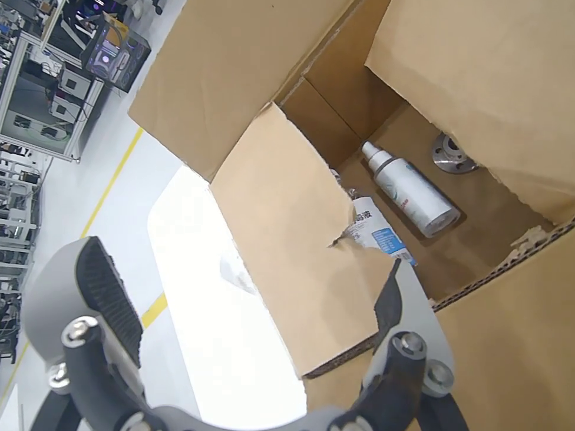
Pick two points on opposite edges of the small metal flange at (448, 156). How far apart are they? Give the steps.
Real span ≈ 4.6 cm
Edge pixels: (434, 142), (464, 173)
Apparent span = √((464 − 434)² + (173 − 142)²) = 43 px
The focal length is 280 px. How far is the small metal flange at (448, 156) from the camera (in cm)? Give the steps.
Depth = focal length × real span / apparent span = 280 × 4.6 / 43 = 30.0 cm
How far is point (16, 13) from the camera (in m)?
2.443
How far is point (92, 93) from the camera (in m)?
2.903
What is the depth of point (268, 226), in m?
0.256
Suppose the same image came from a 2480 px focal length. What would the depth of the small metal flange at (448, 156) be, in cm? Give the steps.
Depth = focal length × real span / apparent span = 2480 × 4.6 / 43 = 265.3 cm
